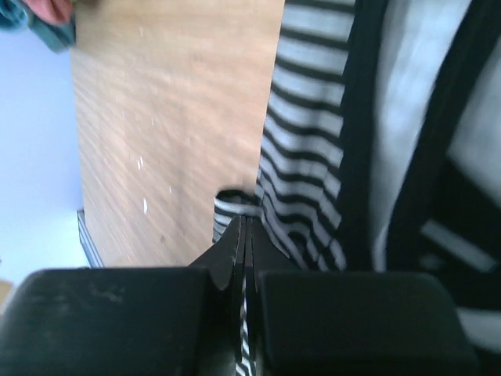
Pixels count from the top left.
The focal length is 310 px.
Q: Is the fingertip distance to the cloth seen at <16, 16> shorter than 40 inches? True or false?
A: True
